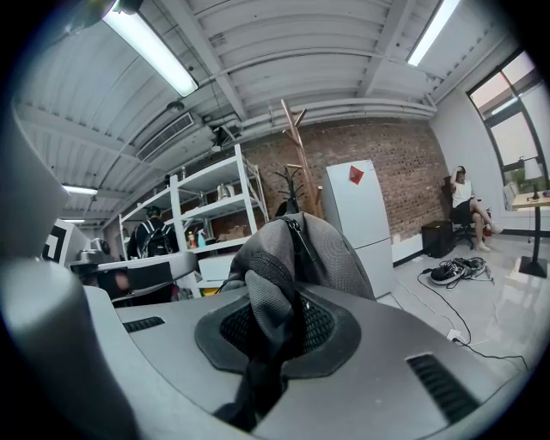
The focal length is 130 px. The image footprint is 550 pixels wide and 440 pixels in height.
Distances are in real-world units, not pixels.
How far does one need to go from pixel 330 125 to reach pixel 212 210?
211.6 centimetres

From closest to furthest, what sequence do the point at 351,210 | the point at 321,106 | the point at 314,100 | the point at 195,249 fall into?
1. the point at 351,210
2. the point at 195,249
3. the point at 321,106
4. the point at 314,100

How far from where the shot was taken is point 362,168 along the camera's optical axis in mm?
1100

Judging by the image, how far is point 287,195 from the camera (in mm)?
1820

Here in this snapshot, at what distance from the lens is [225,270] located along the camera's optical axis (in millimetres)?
1259

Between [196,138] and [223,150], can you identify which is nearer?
[196,138]

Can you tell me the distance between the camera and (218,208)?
133.1 centimetres

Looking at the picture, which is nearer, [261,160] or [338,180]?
[338,180]

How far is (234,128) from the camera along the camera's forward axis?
1.718 metres

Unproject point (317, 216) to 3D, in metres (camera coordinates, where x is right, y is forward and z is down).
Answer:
(0.160, 0.538, -0.009)

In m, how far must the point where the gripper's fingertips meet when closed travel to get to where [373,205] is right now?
1.349

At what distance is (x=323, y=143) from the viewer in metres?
1.736

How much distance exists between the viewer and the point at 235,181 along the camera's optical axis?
1812 mm

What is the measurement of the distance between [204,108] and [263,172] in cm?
126.8

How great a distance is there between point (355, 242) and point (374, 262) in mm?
311

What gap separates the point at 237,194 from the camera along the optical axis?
72.43 inches

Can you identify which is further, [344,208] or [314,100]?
[314,100]

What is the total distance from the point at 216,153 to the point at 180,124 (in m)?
0.758

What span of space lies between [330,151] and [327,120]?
1.903 ft

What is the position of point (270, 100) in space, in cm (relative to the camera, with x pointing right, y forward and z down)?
(-14.2, 152.0, -174.5)

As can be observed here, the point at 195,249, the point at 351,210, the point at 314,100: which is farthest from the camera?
the point at 314,100

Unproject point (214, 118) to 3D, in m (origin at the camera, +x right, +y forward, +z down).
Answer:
(-0.996, 1.555, -1.537)

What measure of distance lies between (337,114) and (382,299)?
2.491 metres

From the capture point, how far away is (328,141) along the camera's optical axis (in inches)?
67.90

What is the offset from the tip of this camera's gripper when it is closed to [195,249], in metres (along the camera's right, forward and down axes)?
(-0.930, 1.167, 0.286)

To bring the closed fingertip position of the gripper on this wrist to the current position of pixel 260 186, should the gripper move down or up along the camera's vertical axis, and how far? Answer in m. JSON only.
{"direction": "up", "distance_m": 0.506}

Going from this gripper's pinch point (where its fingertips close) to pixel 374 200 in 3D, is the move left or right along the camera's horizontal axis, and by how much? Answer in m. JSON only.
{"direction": "right", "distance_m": 0.918}
